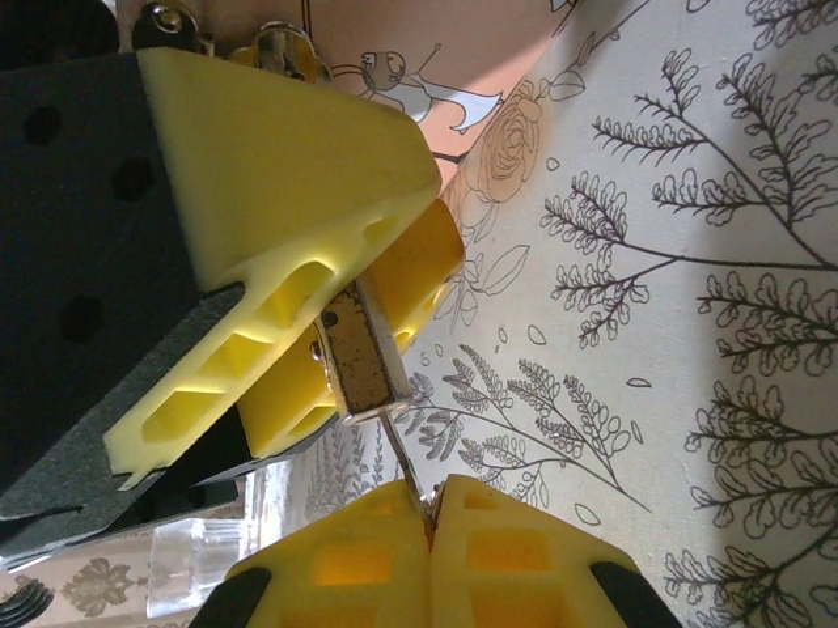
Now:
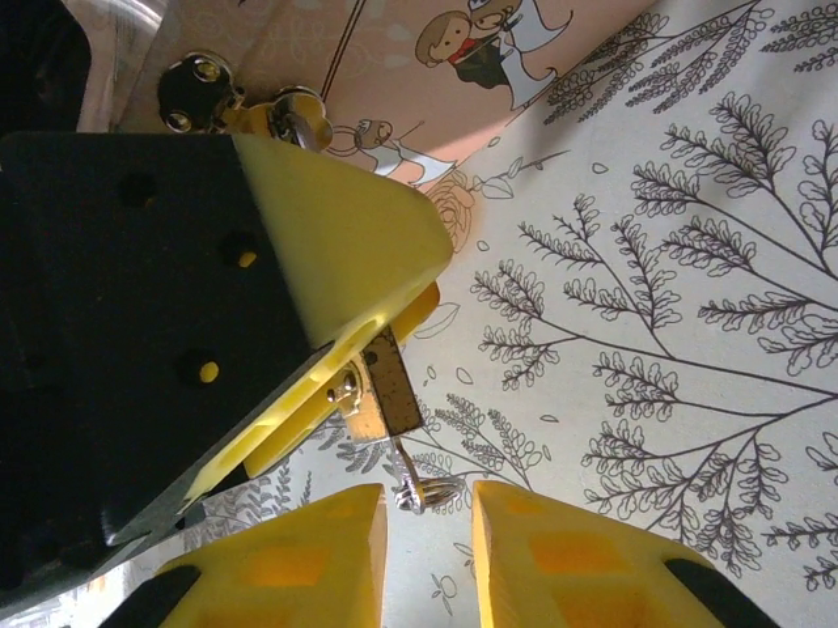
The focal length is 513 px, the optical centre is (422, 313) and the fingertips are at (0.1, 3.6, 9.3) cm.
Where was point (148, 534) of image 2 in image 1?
[78, 510]
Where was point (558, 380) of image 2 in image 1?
[649, 326]
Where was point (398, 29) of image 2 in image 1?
out of view
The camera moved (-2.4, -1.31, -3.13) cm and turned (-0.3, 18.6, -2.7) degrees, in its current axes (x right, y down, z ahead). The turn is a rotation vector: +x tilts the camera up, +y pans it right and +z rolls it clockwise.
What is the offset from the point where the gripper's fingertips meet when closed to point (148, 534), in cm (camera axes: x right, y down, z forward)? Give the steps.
Same point in image 1: (78, 510)
Lens distortion: small
Corrected for the turn = (78, 510) rotated by (0.3, -18.6, 2.7) degrees = (-258, 551)
Shift in x = -258 - 148 = -406 px
Pixels from centre = -258 - 422 = -680 px
Depth = (focal length * move right - pixels from centre * move ahead) / shift = (513 * (-2.4) - (-680) * (-3.13)) / (-406) = (-1231.2 - 2128.4) / (-406) = -3359.6 / (-406) = 8.3 cm
Right of the camera = (x - centre x) * depth / focal length = (148 - 422) * 8.3 / 513 = -4.4 cm
Down from the camera = (y - centre y) * depth / focal length = (534 - 313) * 8.3 / 513 = 3.6 cm
Offset = (right, down, depth) - fingertips = (-4.4, 3.6, 8.3) - (0.1, 3.6, 9.3) = (-4.5, 0.0, -1.0) cm
Between the fingers? maybe
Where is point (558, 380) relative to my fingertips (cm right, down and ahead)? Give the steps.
Same point in image 1: (649, 326)
Lens distortion: small
Corrected for the turn = (649, 326) rotated by (0.3, -18.6, 2.7) degrees = (469, 328)
Shift in x = 469 - 558 = -89 px
Pixels from centre = 469 - 422 = 47 px
Depth = (focal length * move right - pixels from centre * move ahead) / shift = (513 * (-2.4) - 47 * (-3.13)) / (-89) = (-1231.2 - (-147.11)) / (-89) = -1084.09 / (-89) = 12.2 cm
Right of the camera = (x - centre x) * depth / focal length = (558 - 422) * 12.2 / 513 = 3.2 cm
Down from the camera = (y - centre y) * depth / focal length = (380 - 313) * 12.2 / 513 = 1.6 cm
Offset = (right, down, depth) - fingertips = (3.2, 1.6, 12.2) - (0.1, 3.6, 9.3) = (3.1, -2.0, 2.9) cm
Between the fingers? no
